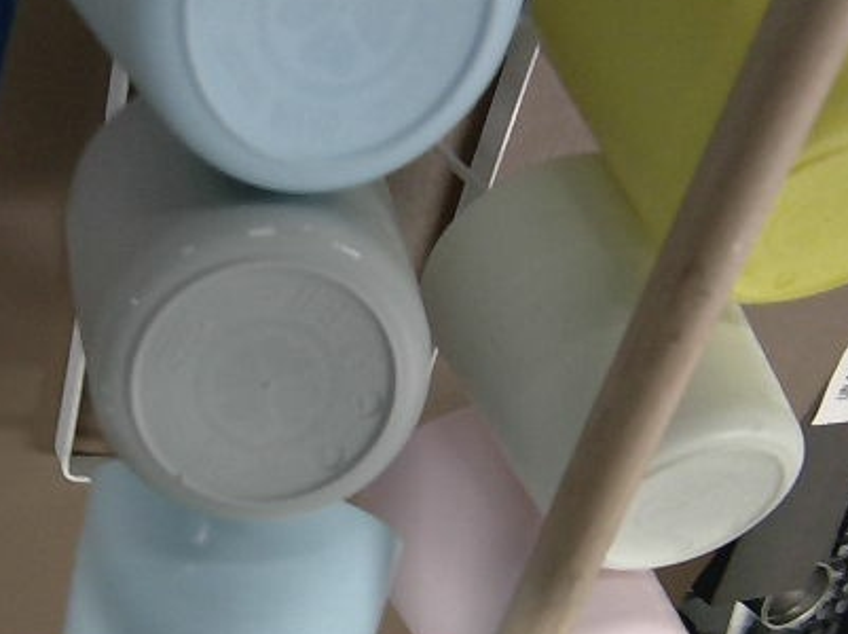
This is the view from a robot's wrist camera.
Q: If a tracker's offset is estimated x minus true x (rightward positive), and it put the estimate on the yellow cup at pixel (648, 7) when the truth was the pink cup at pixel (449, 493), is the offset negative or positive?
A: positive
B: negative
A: A
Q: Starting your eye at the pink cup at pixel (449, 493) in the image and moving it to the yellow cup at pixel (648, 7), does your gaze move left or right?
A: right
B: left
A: A
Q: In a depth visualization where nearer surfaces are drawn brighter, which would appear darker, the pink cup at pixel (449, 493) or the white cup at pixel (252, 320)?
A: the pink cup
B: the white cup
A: A
